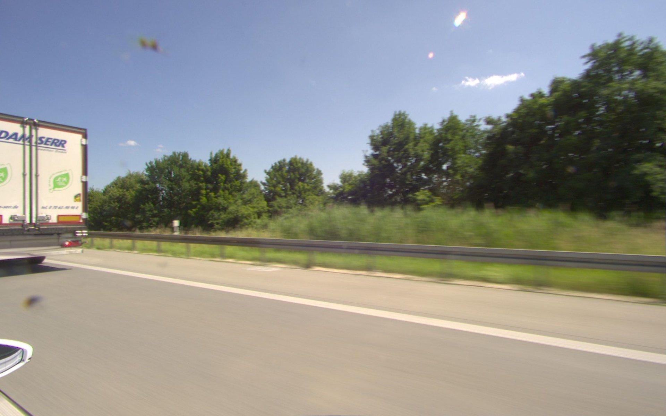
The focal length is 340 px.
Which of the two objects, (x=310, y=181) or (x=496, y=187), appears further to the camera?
(x=310, y=181)

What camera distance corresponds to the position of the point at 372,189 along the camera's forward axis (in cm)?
3747

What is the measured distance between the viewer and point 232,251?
13.5m

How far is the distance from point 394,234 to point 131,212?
4601 centimetres

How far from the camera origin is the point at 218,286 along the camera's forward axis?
25.4 ft

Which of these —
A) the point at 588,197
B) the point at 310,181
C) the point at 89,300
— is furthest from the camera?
the point at 310,181

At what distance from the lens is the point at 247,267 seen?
398 inches

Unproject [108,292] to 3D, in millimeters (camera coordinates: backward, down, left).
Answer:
(-6800, 1497, 4490)

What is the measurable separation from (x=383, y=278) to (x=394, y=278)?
0.98 ft

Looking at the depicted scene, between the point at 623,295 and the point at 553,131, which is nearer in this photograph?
the point at 623,295

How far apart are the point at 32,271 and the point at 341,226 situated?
9612mm

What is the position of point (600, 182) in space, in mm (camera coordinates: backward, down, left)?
(-26145, -2366, -20497)

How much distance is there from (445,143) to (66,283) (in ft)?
106

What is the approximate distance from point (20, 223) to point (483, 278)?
11079mm

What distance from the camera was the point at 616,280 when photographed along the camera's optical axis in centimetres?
698

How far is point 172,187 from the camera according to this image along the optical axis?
150 feet

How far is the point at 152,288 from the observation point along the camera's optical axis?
7105 millimetres

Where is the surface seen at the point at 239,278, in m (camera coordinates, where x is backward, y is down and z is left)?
(-8.34, 1.52, 2.31)

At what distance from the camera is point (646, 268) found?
20.3ft

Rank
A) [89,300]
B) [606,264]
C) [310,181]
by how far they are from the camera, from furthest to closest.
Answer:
[310,181] > [606,264] > [89,300]

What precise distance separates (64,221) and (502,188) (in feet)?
95.8

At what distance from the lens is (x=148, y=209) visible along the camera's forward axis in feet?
148
